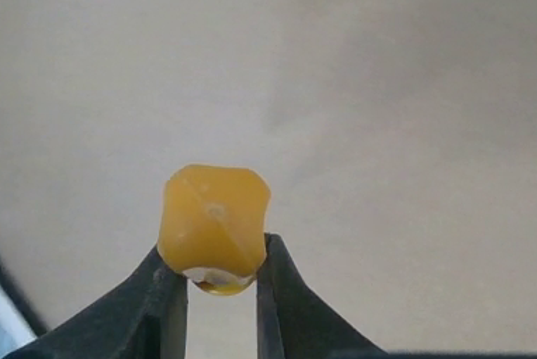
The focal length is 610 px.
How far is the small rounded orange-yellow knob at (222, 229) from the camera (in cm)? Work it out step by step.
Physical span ≈ 1.9 cm
Opposite edges: (161, 225), (263, 233)
Span in the image = √((263 - 161)² + (233 - 225)²) = 102 px
Depth = focal length × physical span / span in the image = 610 × 1.9 / 102 = 11.4 cm
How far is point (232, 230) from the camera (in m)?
0.110
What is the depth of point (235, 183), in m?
0.116
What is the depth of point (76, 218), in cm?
28.4
